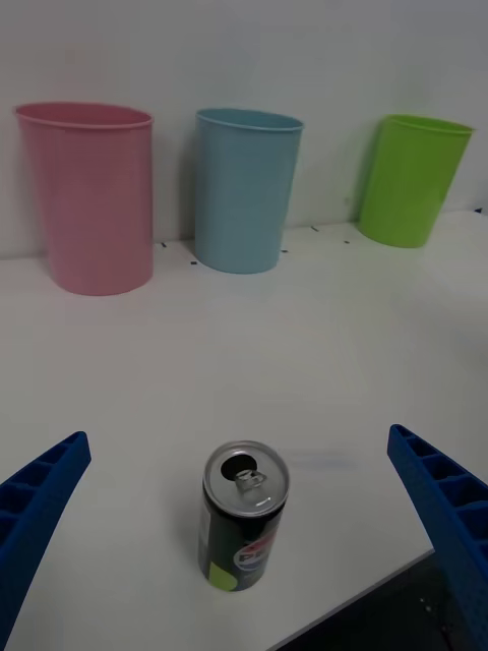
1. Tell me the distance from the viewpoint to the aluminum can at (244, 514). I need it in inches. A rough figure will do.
The distance between the lens and the aluminum can at (244, 514) is 9 in.
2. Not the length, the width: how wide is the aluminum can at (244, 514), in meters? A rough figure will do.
The physical width of the aluminum can at (244, 514) comes out to 0.05 m.
